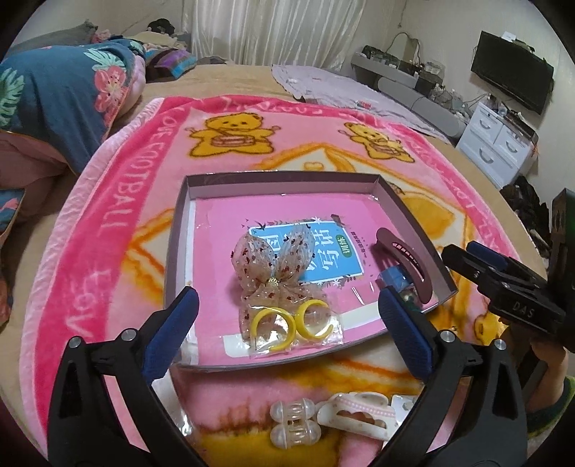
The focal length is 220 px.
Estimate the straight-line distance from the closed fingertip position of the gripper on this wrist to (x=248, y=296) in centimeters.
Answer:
6.8

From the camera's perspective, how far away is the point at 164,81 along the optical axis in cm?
80.5

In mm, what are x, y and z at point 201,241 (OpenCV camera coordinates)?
(-98, 15, 243)

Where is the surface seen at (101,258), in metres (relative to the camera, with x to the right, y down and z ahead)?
(-0.228, 0.037, 0.200)

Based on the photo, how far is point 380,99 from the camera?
102.4 centimetres

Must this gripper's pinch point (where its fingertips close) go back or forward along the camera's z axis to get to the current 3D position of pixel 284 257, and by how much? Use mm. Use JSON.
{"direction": "forward", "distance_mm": 80}

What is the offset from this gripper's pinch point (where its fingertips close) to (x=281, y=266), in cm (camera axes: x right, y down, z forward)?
(-0.4, 0.0, 7.7)

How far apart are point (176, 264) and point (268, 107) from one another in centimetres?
52.4

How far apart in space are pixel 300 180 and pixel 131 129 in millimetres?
403

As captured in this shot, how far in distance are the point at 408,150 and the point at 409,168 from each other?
0.409 feet

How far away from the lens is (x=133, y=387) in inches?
1.60

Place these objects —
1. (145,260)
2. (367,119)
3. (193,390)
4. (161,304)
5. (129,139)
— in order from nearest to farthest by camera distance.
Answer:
1. (193,390)
2. (161,304)
3. (145,260)
4. (129,139)
5. (367,119)

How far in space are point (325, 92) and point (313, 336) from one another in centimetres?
91.3

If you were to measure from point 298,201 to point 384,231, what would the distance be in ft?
0.417

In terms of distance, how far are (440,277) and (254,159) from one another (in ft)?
1.128

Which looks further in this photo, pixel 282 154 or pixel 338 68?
pixel 338 68

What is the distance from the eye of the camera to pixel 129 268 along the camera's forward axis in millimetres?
202

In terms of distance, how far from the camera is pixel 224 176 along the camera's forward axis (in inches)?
11.02

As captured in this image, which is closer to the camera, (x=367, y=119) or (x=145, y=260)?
(x=145, y=260)

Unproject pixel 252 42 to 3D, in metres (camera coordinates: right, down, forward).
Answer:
(-0.377, -2.072, 1.786)

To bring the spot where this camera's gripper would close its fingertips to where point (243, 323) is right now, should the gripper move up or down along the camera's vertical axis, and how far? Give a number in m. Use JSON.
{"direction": "down", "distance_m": 0.048}

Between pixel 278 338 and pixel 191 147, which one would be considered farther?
pixel 191 147

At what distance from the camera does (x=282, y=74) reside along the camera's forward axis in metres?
1.022

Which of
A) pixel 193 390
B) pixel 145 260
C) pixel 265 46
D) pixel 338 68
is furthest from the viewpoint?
pixel 338 68

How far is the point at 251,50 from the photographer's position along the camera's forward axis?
186.5 cm

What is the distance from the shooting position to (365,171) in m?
0.414

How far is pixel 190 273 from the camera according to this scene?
8.38 inches
